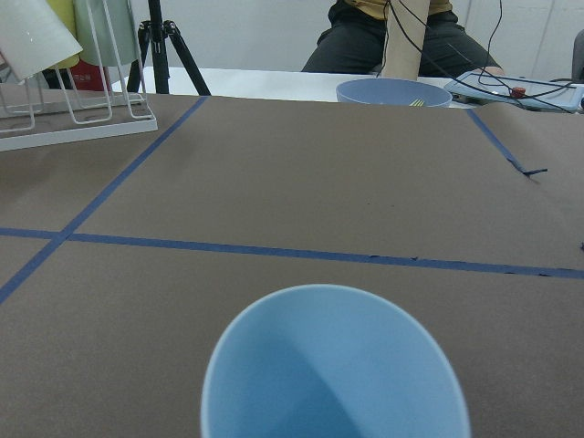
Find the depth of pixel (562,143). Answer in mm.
522 mm
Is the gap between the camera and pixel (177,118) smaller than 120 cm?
yes
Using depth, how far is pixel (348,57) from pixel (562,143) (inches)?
36.5 in
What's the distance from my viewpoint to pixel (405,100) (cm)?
80.3 cm
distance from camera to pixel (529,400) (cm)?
21.5 cm
